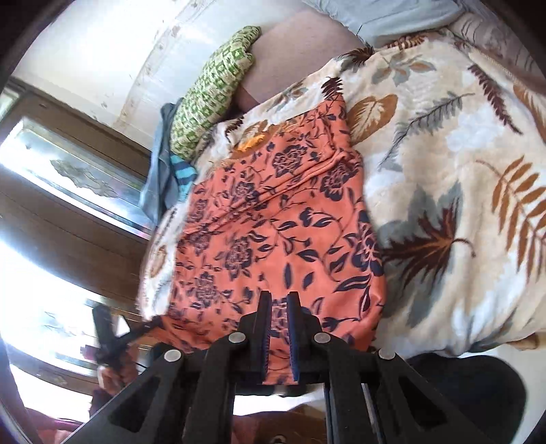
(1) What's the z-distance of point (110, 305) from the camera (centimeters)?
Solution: about 86.4 centimeters
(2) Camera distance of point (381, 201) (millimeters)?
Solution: about 194 millimeters
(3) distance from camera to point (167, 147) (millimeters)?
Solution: about 718 millimeters
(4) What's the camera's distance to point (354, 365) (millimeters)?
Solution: about 60 millimeters
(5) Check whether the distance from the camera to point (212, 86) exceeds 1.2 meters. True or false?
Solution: false
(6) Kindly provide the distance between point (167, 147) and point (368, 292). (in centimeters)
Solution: about 87.3 centimeters
